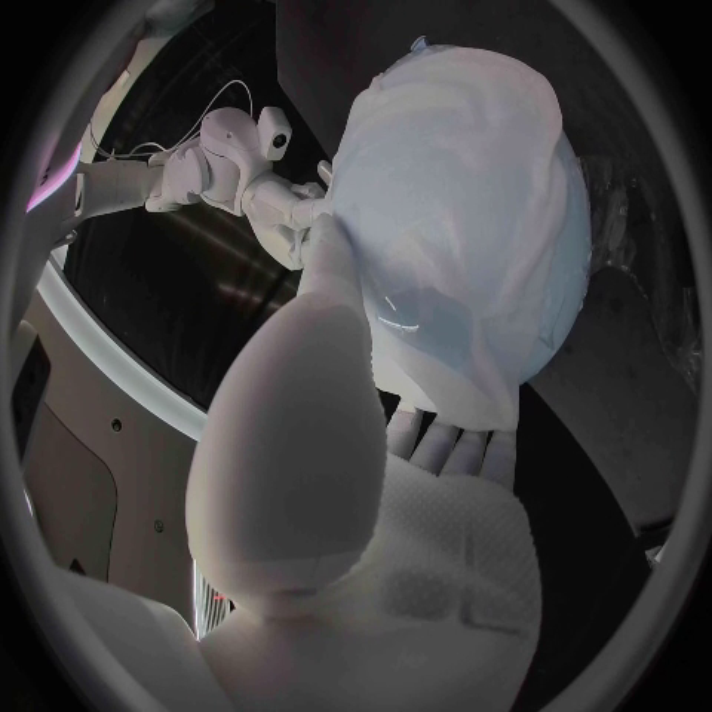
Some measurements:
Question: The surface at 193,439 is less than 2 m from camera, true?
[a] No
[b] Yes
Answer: [b]

